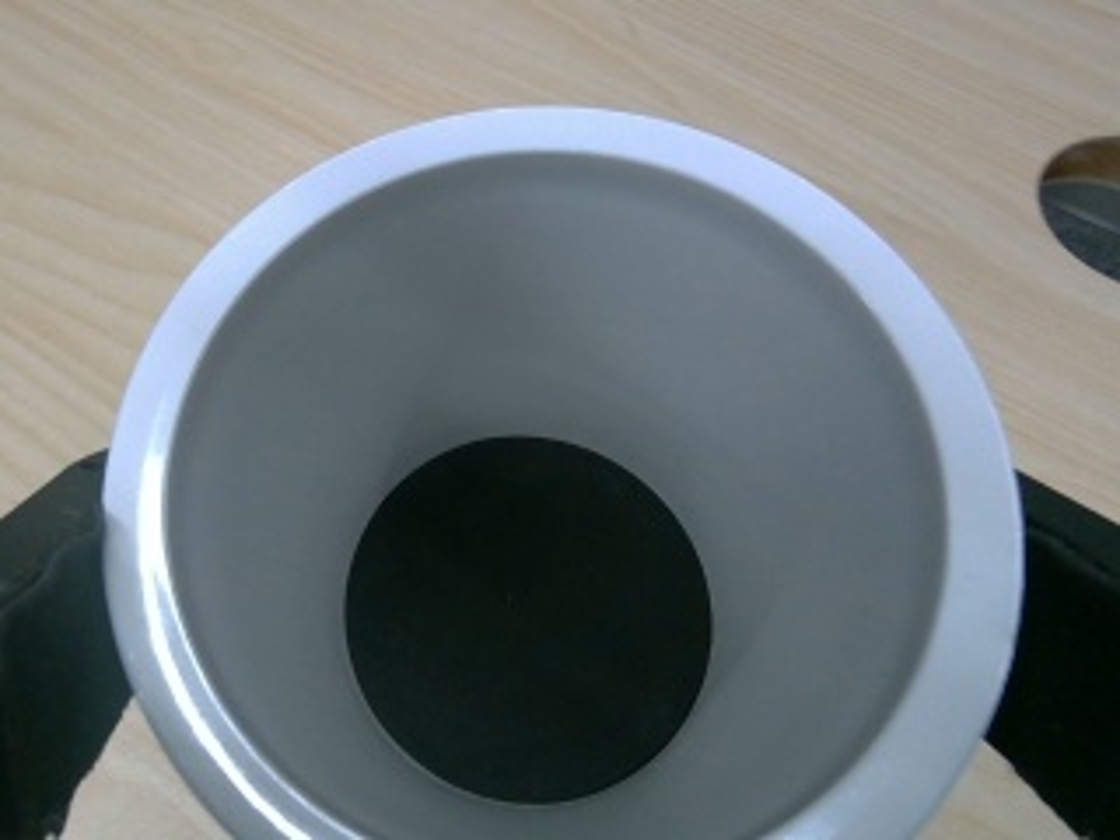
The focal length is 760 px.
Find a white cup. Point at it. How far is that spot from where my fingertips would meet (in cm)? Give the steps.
Where the fingertips would meet: pixel (520, 464), depth ≈ 11.2 cm
White cup: pixel (561, 526), depth ≈ 13.0 cm
Ahead = object depth - fingertip depth = 13.0 - 11.2 = 1.8 cm
Right of the fingertips ≈ 0.8 cm
Down from the fingertips ≈ 1.2 cm
Straight-line distance = sqrt(ahead^2 + right^2 + down^2) = sqrt(1.8^2 + 0.8^2 + 1.2^2) = 2.3 cm
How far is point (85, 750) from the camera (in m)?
0.068
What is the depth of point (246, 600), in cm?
8.2
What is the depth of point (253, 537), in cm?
8.8
